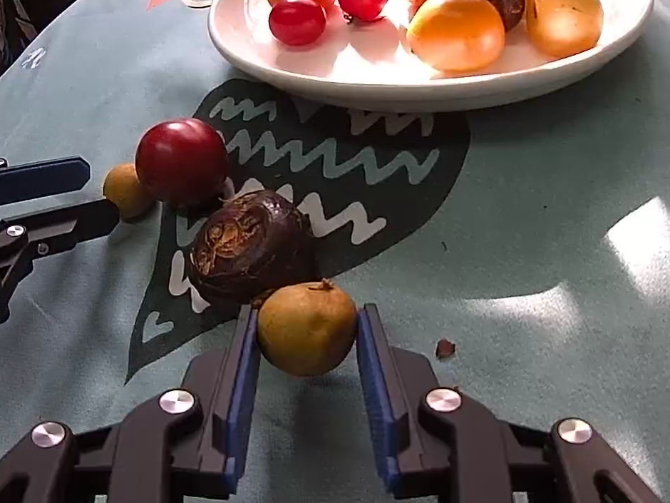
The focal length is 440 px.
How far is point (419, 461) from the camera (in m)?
0.065
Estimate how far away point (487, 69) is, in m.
0.178
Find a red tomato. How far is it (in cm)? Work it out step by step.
Pixel: (180, 158)
Edges: (175, 120), (187, 204)
Size in the image = √((187 - 175)² + (204 - 120)²) = 85 px
Actual size ≈ 3.6 cm
Depth = focal length · actual size / size in the image = 440 · 3.6 / 85 = 18.6 cm
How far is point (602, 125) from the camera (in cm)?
14.9
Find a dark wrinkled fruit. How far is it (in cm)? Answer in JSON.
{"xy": [251, 248], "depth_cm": 13.8}
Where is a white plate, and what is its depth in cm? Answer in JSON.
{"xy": [358, 65], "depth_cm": 20.8}
